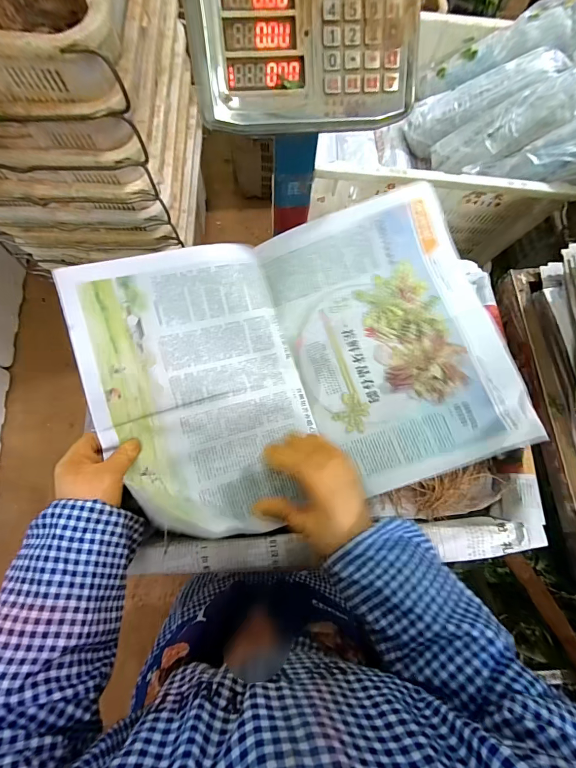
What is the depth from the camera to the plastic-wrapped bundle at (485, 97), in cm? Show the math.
Edges: (407, 147), (557, 50)
Real size across the line of sight ≈ 42.1 cm
Size in pixels = √((557 − 407)² + (147 − 50)²) = 179 px
Focal length ≈ 350 px
Distance = focal length × real size ÷ size in pixels = 350 × 42.1 ÷ 179 = 82.3 cm
